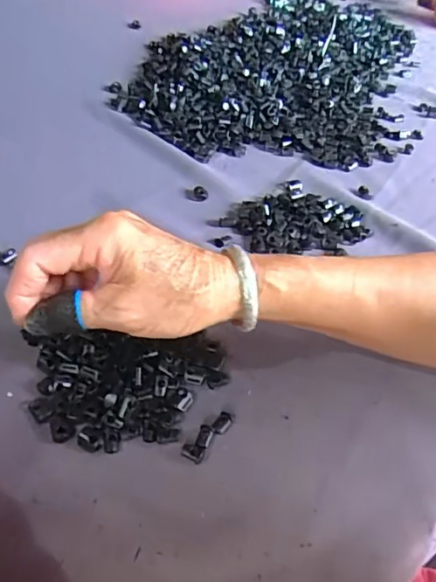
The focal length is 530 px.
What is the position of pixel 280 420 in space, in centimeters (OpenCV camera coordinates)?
(4.2, 8.6, 35.3)

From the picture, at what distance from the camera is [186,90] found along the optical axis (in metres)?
0.605

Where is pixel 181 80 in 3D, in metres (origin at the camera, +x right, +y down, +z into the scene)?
(-0.043, -0.249, 0.616)

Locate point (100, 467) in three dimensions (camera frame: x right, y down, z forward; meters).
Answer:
(-0.070, 0.106, 0.325)

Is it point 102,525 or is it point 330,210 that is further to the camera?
point 330,210

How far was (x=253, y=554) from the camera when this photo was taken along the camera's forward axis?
0.981 feet

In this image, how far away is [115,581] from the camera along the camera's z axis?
28.7 cm

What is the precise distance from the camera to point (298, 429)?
1.140 ft

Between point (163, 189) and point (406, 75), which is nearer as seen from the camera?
point (163, 189)

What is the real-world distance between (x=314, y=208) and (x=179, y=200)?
13.0cm

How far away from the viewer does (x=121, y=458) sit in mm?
329

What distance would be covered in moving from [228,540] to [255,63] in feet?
1.888

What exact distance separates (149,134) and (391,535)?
44.4 centimetres

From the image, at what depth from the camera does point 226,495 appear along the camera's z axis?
319mm

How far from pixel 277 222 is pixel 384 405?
196 mm

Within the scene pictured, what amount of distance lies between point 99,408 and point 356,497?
0.551ft

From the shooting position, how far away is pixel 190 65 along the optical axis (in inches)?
25.02

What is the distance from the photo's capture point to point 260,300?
30.4 centimetres

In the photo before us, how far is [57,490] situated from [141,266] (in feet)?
0.468

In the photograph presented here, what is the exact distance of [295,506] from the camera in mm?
315

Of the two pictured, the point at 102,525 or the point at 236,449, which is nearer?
the point at 102,525

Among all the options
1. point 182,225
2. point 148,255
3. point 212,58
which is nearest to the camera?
point 148,255

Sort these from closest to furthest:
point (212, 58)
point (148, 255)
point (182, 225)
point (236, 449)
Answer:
point (148, 255)
point (236, 449)
point (182, 225)
point (212, 58)
